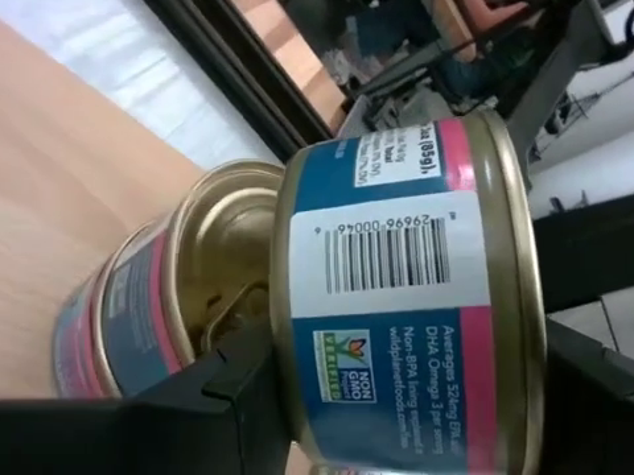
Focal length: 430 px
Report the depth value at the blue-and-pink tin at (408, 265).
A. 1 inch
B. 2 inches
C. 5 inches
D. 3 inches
D
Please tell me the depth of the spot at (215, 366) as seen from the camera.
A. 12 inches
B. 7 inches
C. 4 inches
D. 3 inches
D
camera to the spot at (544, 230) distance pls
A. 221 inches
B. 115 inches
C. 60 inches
B
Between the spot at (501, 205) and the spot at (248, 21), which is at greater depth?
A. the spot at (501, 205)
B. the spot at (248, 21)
B
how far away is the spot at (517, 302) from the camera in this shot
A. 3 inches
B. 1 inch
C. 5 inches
A
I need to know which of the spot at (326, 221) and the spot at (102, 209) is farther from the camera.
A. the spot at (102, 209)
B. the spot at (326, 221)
A
